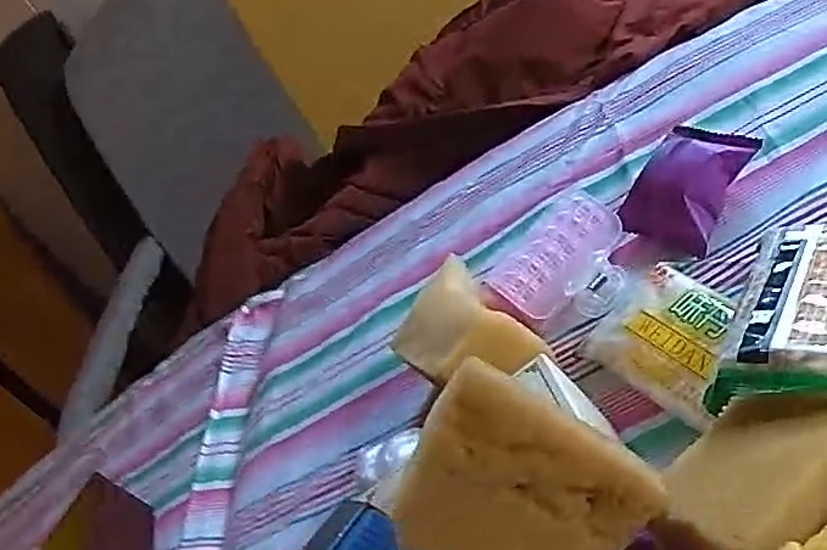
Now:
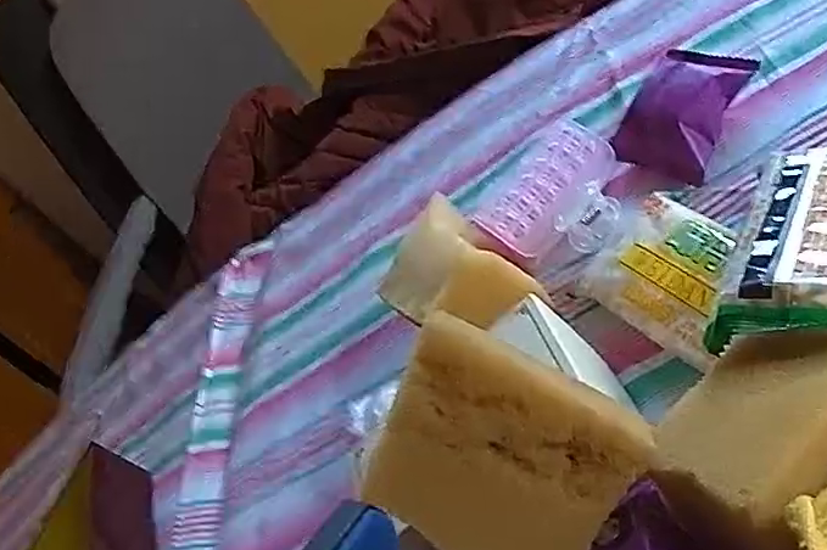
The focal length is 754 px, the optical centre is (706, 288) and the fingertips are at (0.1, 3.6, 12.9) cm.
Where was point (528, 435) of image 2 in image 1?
[553, 478]
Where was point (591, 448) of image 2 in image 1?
[612, 492]
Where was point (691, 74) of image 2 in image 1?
[695, 151]
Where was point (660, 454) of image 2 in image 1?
[671, 501]
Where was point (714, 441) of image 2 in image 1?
[710, 492]
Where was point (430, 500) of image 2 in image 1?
[454, 535]
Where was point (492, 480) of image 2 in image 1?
[516, 518]
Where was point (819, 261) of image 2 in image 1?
[812, 329]
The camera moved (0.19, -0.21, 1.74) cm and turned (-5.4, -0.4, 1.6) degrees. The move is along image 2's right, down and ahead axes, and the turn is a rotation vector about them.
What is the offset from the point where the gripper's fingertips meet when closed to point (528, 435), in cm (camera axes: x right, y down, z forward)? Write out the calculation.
In image 1: (553, 478)
Lens distortion: too large to triangulate
Depth by eye ≈ 18.7 cm
Right of the camera ≈ -4.5 cm
Down from the camera ≈ 3.8 cm
Offset = (right, down, depth) - fingertips = (-4.5, 3.8, 18.7) - (0.1, 3.6, 12.9) = (-4.6, 0.2, 5.8) cm
Between the fingers? no
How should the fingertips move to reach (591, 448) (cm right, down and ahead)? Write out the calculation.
In image 1: (612, 492)
Lens distortion: too large to triangulate
Depth by eye ≈ 19.1 cm
Right of the camera ≈ -3.0 cm
Down from the camera ≈ 4.2 cm
Offset = (right, down, depth) - fingertips = (-3.0, 4.2, 19.1) - (0.1, 3.6, 12.9) = (-3.1, 0.6, 6.2) cm
Between the fingers? no
